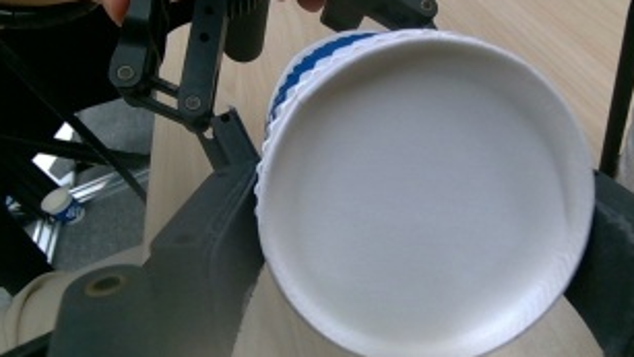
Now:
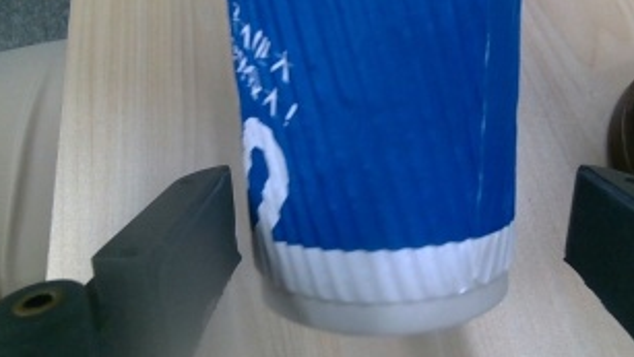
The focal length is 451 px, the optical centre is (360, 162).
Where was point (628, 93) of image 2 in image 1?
hidden
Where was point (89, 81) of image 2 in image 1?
hidden
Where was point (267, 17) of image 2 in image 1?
moved
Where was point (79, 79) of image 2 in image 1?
hidden
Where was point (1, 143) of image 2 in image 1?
hidden
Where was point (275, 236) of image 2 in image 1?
moved
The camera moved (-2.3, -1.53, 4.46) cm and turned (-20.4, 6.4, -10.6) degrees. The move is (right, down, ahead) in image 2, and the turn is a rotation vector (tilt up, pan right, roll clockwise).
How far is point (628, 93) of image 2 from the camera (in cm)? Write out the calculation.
Match in image 1: hidden, so can't triangulate
Depth by eye: about 18.2 cm
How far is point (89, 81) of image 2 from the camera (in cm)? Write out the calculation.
Match in image 1: hidden, so can't triangulate
Depth by eye: about 20.7 cm
